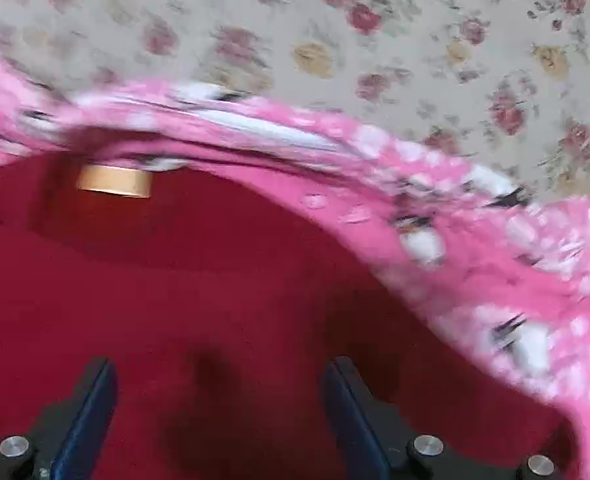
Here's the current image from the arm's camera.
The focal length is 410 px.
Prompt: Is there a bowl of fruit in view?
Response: No, there isn't.

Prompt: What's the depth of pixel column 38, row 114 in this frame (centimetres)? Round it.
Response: 26 cm

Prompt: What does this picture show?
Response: A dark red garment lies on pink patterned fabric, with a pale floral-print surface behind it and dark gripper fingers at the bottom edge.

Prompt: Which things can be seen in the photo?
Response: Red garment, pink patterned fabric, floral-print surface, gripper fingers

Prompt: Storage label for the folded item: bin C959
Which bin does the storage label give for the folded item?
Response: The label gives bin C959.

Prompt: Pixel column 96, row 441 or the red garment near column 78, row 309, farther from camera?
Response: The red garment near column 78, row 309

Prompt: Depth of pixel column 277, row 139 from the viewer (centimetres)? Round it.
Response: 23 cm

